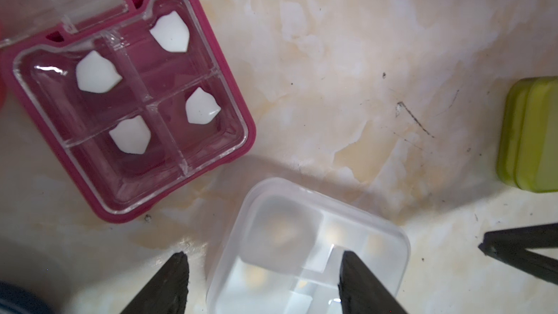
Along the horizontal axis of the image, is the frosted white pillbox near (305,260) left or right of the maroon pillbox near (131,101)?
A. left B. right
Answer:
B.
Down or up: in the picture, where is the frosted white pillbox near (305,260) compared with the maroon pillbox near (131,101)?
A. up B. down
Answer:
B.
Moving the gripper 13 millimeters ahead, are its fingertips carried past the maroon pillbox near (131,101)?
A. No B. Yes
Answer:
A.
